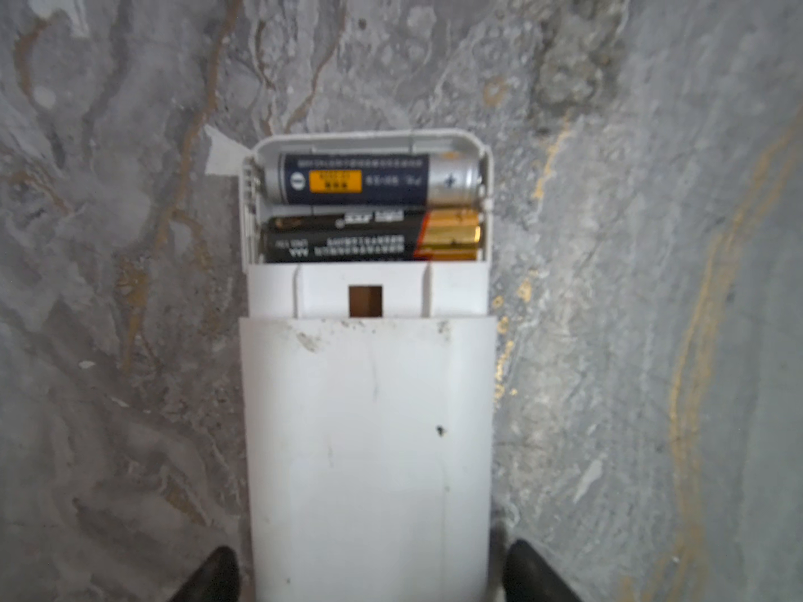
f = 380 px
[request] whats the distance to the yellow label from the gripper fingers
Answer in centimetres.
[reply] 8.4 centimetres
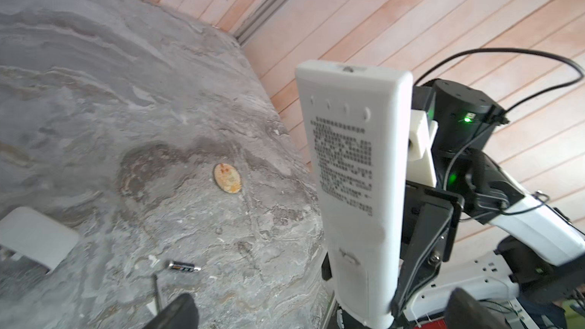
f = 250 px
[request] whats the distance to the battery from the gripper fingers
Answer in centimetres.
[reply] 28.8 centimetres
